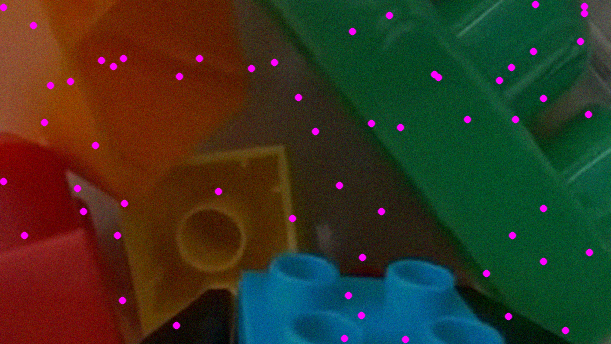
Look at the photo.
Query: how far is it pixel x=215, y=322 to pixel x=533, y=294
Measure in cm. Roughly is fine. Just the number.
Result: 5
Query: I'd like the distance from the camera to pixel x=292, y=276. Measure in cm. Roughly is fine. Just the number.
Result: 9
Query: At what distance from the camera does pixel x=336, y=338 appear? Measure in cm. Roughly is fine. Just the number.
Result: 8
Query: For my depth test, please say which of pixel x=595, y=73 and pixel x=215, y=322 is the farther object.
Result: pixel x=595, y=73
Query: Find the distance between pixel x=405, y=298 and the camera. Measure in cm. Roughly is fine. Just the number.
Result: 9
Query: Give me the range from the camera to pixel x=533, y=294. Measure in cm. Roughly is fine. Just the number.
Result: 11
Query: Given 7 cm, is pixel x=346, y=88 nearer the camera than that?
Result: No
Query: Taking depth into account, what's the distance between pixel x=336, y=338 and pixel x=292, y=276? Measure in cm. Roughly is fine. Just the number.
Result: 2
